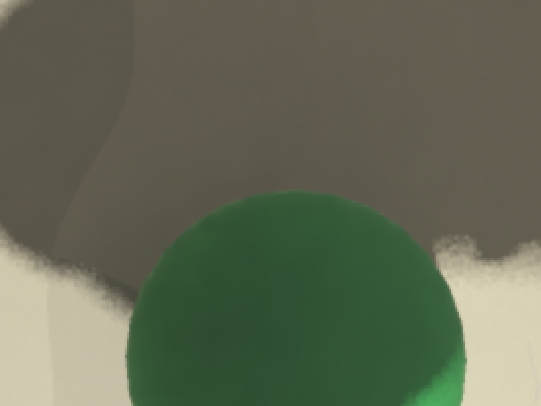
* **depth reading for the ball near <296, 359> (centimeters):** 16.9
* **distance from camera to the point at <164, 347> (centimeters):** 17.7
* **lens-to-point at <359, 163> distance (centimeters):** 22.6
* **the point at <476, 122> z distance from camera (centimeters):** 22.8
